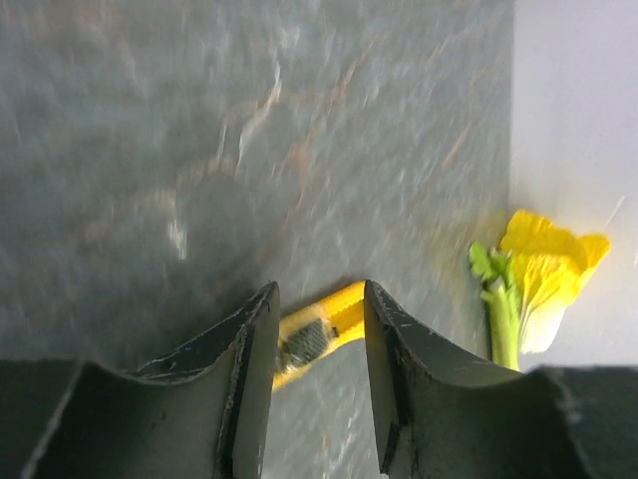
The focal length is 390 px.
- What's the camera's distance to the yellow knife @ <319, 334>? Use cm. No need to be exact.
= 17
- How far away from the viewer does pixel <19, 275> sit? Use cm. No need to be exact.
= 9
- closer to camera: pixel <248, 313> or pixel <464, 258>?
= pixel <248, 313>
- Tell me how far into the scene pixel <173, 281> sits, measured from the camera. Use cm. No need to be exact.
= 12
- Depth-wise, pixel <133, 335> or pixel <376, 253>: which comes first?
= pixel <133, 335>
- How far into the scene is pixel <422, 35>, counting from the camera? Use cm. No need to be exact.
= 26
